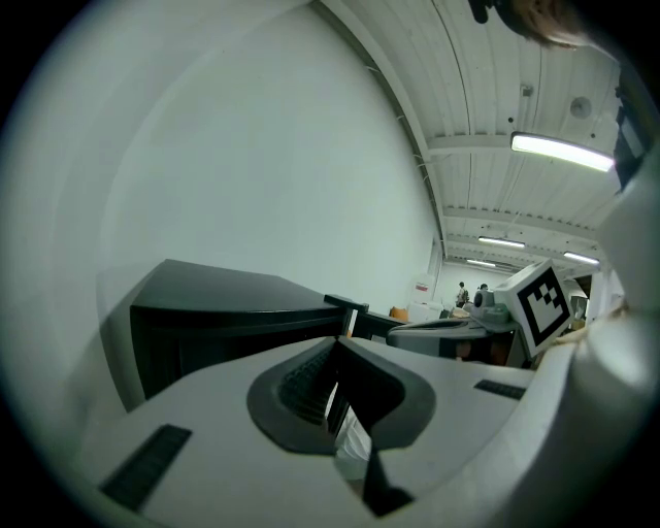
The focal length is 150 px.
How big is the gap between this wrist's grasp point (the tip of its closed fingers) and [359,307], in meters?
0.230

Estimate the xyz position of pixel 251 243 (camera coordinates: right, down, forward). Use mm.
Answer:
(-268, -56, 492)

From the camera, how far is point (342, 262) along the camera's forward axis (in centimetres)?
87.5

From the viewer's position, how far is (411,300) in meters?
2.153

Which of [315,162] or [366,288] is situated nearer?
[315,162]

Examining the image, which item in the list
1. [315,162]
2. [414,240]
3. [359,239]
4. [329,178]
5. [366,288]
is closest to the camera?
[315,162]

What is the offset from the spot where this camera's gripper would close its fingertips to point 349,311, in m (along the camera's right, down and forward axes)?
(0.035, 0.067, 0.240)

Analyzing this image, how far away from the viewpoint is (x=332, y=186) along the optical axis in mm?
718

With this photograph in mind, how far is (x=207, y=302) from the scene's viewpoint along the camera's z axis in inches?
6.45

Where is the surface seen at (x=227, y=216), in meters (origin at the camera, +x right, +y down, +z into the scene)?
(-0.315, -0.136, 0.417)

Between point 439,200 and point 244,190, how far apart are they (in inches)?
116.96

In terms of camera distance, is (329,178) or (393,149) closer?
(329,178)

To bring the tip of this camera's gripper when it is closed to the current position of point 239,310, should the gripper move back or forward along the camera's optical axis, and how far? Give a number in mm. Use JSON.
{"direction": "forward", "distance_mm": 63}

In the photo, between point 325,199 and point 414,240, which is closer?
point 325,199

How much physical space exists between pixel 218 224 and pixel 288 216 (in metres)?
0.254

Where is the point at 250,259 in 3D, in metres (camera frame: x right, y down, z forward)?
(-0.274, -0.003, 0.498)

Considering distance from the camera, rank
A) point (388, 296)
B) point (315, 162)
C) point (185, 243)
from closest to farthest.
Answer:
point (185, 243) < point (315, 162) < point (388, 296)

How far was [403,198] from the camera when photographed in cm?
143.6

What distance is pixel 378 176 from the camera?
1024 millimetres

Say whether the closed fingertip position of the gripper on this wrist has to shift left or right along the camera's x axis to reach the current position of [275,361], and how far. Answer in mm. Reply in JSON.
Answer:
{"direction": "left", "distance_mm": 35}

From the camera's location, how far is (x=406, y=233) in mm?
1627

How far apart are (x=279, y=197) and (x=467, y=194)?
311.8 cm

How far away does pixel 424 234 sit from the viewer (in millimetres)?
2314

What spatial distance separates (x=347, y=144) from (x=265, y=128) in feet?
1.550

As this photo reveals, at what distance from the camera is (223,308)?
16.2cm

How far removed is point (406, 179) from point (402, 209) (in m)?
0.350

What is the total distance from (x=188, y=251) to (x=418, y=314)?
8.291 ft
